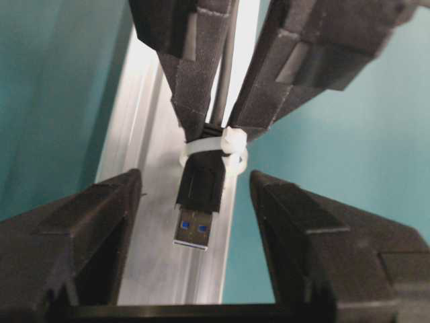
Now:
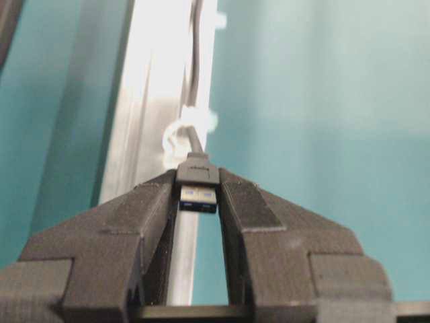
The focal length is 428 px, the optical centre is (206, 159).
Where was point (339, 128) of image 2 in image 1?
[413, 149]
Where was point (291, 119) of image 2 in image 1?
[349, 133]
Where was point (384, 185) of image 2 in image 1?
out of view
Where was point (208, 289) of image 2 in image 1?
out of view
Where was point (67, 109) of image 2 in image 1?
[42, 97]
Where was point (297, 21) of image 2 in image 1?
out of view
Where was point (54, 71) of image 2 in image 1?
[27, 42]
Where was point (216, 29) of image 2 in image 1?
[255, 0]
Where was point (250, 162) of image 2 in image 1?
hidden
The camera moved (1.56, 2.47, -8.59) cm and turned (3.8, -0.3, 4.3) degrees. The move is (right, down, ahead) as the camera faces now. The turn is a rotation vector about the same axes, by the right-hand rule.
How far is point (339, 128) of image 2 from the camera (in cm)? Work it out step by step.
Match in image 1: (413, 149)
Lens distortion: small
Corrected for the turn = (413, 149) rotated by (-3.8, 0.3, -4.3) degrees = (415, 162)
Disparity in x = 415 - 339 = 76 px
Pixels from centre = 415 - 206 = 209 px
Depth = (focal length · move right - pixels from centre · move ahead) / disparity = (428 · 1.56 - 209 · (-8.59)) / 76 = (667.68 - (-1795.31)) / 76 = 2462.99 / 76 = 32.4 cm
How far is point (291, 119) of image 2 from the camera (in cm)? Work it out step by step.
Match in image 1: (349, 133)
Lens distortion: small
Corrected for the turn = (349, 133) rotated by (-3.8, 0.3, -4.3) degrees = (350, 151)
Disparity in x = 350 - 291 = 59 px
Pixels from centre = 350 - 206 = 144 px
Depth = (focal length · move right - pixels from centre · move ahead) / disparity = (428 · 1.56 - 144 · (-8.59)) / 59 = (667.68 - (-1236.96)) / 59 = 1904.64 / 59 = 32.3 cm
